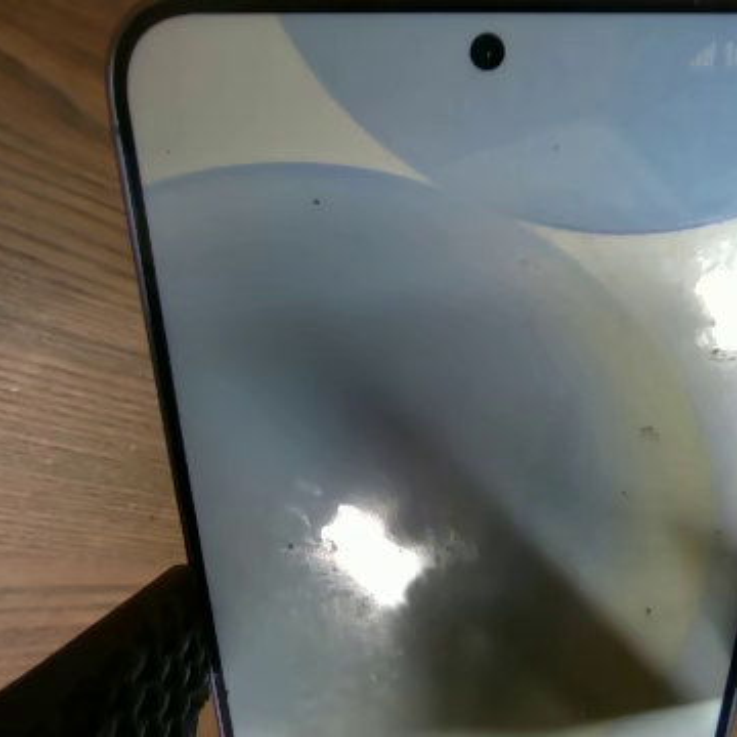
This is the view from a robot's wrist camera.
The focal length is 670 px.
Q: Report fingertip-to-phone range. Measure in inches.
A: 1.5
